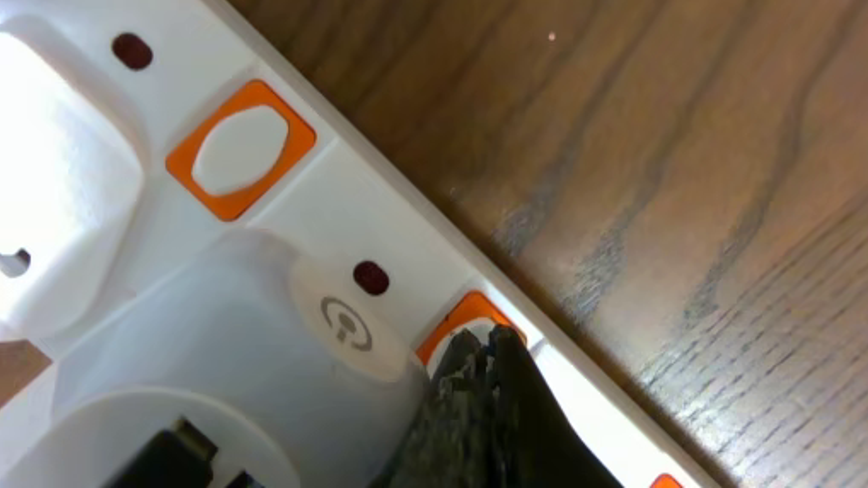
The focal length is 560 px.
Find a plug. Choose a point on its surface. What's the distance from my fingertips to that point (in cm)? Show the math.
Where the fingertips would meet: at (457, 382), depth ≈ 9.5 cm
Plug: at (29, 162), depth ≈ 8.8 cm
Forward = object depth - fingertip depth = 8.8 - 9.5 = -0.7 cm
Right of the fingertips ≈ -6.8 cm
Down from the fingertips ≈ -3.7 cm
Straight-line distance = √(forward² + right² + down²) = √((-0.7)² + (-6.8)² + (-3.7)²) = 7.8 cm
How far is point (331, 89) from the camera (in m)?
0.115
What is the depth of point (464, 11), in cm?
11.3
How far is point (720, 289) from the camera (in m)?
0.122
